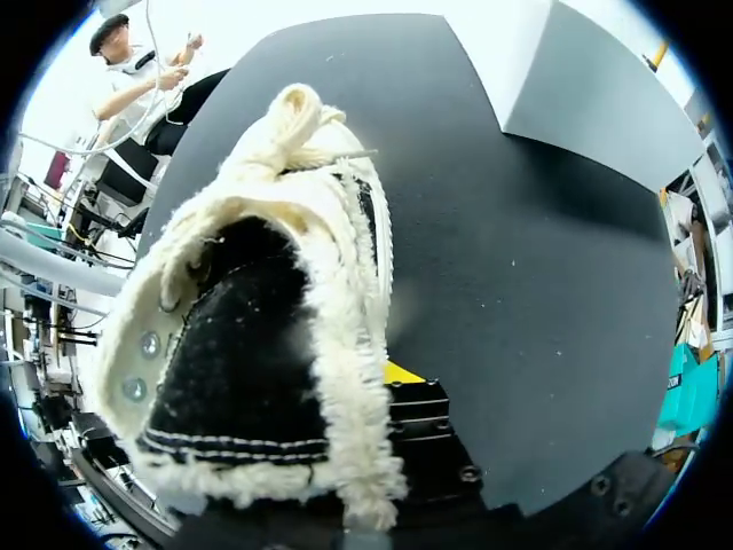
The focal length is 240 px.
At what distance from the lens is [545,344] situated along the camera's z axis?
12.5 centimetres

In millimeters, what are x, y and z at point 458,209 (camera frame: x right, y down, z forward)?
(61, -43, 151)

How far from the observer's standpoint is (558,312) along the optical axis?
128mm

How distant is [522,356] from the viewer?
0.13 meters

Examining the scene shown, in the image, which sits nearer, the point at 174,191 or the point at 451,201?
the point at 451,201

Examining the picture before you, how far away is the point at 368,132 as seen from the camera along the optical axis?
0.569ft

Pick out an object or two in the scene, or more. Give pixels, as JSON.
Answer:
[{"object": "shoe", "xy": [263, 344]}]

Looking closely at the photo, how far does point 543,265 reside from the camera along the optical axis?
13.6cm

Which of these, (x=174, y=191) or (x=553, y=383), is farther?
(x=174, y=191)

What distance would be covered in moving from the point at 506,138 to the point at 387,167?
114mm

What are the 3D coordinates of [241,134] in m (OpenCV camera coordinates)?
(-0.134, -0.145, 0.195)

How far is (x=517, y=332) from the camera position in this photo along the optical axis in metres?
0.13

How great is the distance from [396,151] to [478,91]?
132 millimetres

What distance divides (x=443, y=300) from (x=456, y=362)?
1.53 inches

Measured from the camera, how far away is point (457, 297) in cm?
14.0

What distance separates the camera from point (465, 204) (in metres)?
0.15

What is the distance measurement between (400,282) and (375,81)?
20.8cm

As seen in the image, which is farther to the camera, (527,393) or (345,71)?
(345,71)
